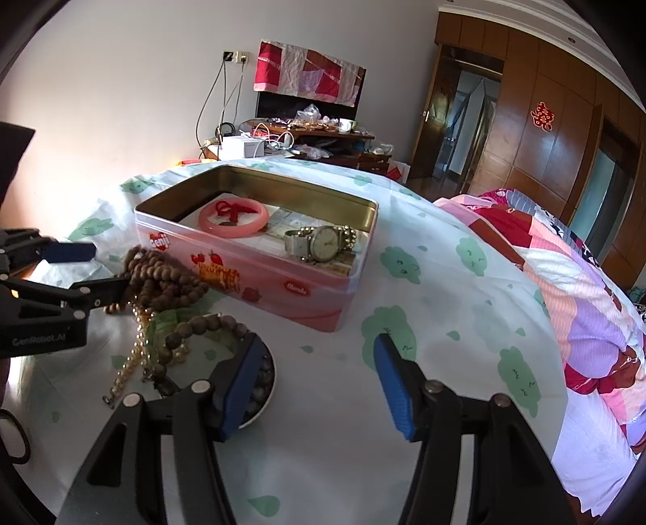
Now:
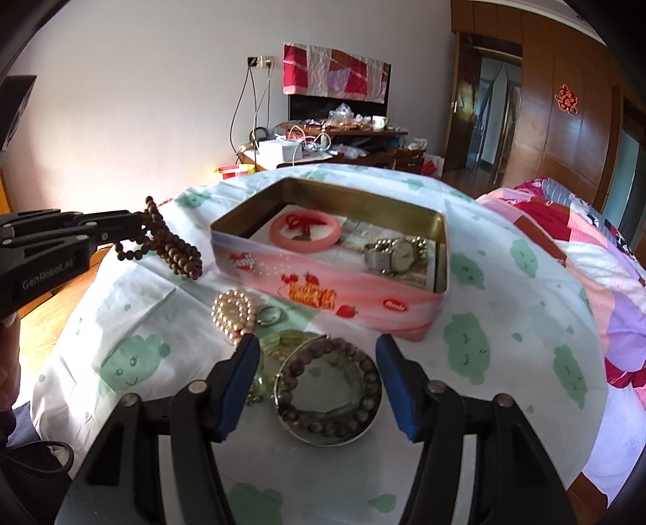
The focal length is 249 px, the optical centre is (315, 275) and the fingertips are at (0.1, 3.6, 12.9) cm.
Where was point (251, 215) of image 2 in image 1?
[183, 201]
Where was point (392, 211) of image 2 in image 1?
[327, 202]
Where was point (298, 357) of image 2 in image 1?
[177, 330]
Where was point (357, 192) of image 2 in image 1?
[294, 182]
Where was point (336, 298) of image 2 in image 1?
[239, 279]
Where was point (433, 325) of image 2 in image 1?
[344, 315]
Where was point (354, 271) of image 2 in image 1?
[269, 255]
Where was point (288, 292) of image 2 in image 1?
[198, 272]
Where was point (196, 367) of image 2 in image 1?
[106, 339]
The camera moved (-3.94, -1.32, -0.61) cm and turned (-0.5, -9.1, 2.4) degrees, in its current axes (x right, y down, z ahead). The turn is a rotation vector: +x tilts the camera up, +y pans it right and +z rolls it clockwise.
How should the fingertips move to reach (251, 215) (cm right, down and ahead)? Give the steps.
Match in image 1: (183, 201)
Lens distortion: too large to triangulate
Depth ≈ 25.4 cm
Right of the camera ≈ -6.8 cm
Down from the camera ≈ -6.3 cm
From the fingertips = (right, down, depth) − fingertips = (-6.8, -6.3, 25.4) − (0.1, 3.6, 12.9) = (-6.9, -9.9, 12.5) cm
Between the fingers? no
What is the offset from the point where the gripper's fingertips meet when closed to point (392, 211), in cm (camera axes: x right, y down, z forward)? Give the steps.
Match in image 1: (327, 202)
Lens distortion: too large to triangulate
Depth ≈ 26.9 cm
Right of the camera ≈ 8.9 cm
Down from the camera ≈ -7.3 cm
From the fingertips = (right, down, depth) − fingertips = (8.9, -7.3, 26.9) − (0.1, 3.6, 12.9) = (8.8, -10.9, 14.0) cm
Between the fingers? no
